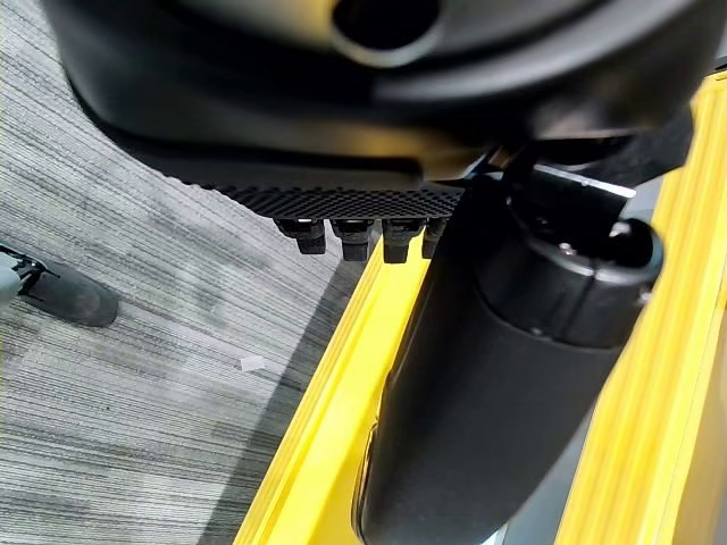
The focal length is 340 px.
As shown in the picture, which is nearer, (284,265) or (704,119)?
(704,119)

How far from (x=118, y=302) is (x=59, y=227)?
0.405 ft

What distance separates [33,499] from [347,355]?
1.588 feet

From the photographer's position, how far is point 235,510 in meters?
0.649

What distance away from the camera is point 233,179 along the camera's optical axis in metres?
0.064

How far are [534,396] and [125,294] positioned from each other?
0.610 m

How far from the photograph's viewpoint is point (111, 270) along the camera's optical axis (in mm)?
500

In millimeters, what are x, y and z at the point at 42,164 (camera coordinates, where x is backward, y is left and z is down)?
(-442, 448, -161)

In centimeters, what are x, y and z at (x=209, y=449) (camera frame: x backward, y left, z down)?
(-60.8, 30.7, 28.9)

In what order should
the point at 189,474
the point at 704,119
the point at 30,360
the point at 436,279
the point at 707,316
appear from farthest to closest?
the point at 189,474 → the point at 30,360 → the point at 704,119 → the point at 707,316 → the point at 436,279

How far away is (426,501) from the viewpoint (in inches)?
3.55

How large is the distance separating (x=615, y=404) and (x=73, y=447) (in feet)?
2.256

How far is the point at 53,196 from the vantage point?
1.486 feet

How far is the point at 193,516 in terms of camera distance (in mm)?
603

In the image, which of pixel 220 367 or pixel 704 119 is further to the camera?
pixel 220 367

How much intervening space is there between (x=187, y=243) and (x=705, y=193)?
0.648 metres

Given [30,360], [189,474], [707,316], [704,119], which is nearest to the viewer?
[707,316]

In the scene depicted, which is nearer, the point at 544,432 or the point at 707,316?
the point at 544,432

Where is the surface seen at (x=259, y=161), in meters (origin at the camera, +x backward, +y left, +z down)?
(-0.058, 0.021, -0.021)

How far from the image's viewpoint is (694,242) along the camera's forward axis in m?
0.282

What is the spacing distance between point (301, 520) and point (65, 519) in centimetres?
35.2

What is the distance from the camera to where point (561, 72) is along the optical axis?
1.96 inches

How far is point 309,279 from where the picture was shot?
0.695m
